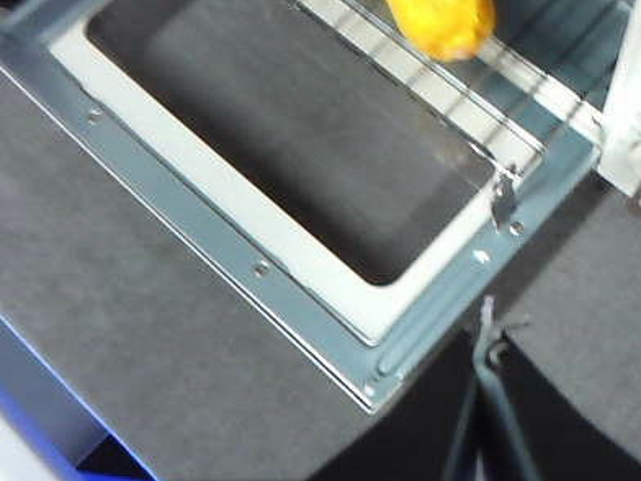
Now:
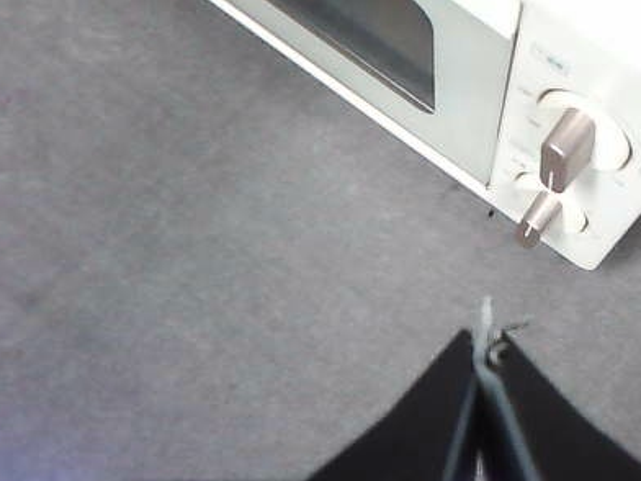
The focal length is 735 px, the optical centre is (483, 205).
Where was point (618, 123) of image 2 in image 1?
out of view
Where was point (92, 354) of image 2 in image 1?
[222, 301]
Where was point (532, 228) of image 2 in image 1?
out of view
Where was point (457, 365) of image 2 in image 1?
on the gripper
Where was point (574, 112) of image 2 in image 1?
out of view
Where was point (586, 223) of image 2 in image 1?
out of view
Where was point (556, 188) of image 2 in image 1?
out of view
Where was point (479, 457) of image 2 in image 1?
on the gripper
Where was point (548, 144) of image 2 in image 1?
out of view
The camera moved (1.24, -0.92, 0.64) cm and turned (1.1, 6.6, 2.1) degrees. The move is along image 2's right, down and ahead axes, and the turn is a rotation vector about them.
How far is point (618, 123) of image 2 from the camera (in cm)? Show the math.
In image 1: out of view, so can't triangulate
Depth by eye ≈ 22.9 cm
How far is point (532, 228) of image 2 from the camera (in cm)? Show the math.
In image 1: out of view, so can't triangulate
Depth by eye ≈ 30.2 cm
